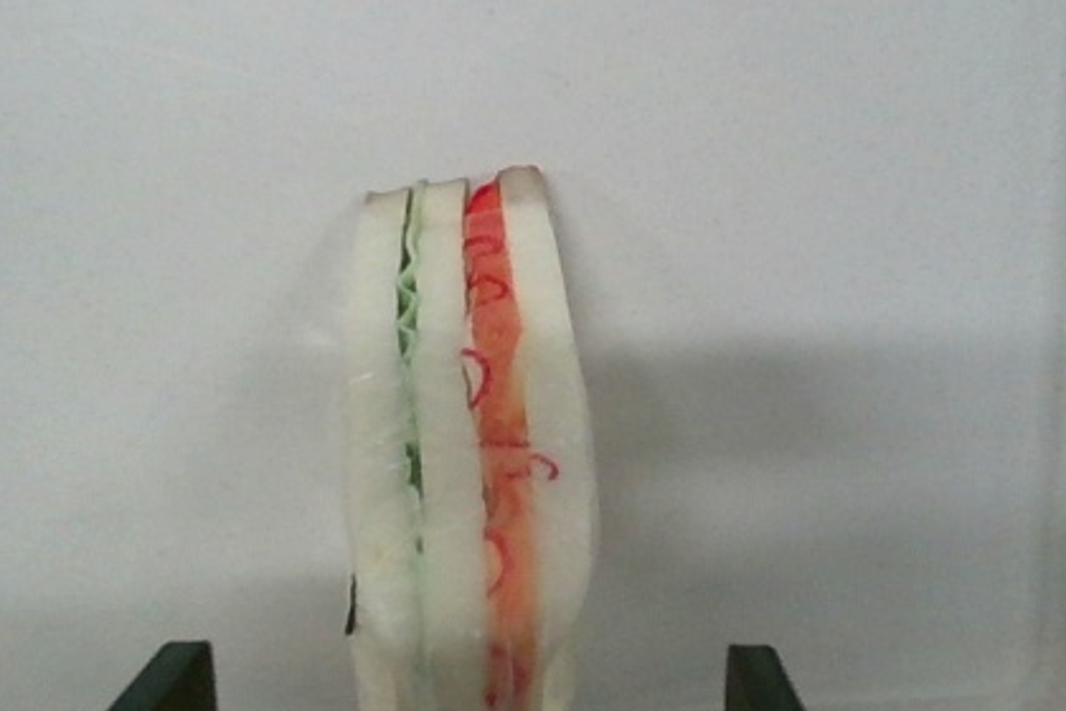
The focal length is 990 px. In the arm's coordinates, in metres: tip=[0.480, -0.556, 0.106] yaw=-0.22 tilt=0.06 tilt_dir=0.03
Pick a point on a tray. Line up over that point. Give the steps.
Tray: at (90, 49)
Spot straight below the gripper: (478, 598)
Gap right in the picture ≈ -0.092 m
Gap up in the picture ≈ 0.115 m
Picture right, in the arm's axes = (cos(yaw), sin(yaw)) = (cos(-0.22), sin(-0.22)) = (0.976, -0.218)
Picture up, in the arm's axes = (-sin(yaw), cos(yaw)) = (0.218, 0.976)
Move = gap right · picture right + gap up · picture up = -0.092 · (0.976, -0.218) + 0.115 · (0.218, 0.976) = (-0.065, 0.132) m
Target = tip + move = (0.480, -0.556) + (-0.065, 0.132) = (0.415, -0.424) m
Length of the move = √((-0.065)² + 0.132²) = 0.147 m
Lined up before the move (within 0.02 m)? 0.147 ≥ 0.02, so no
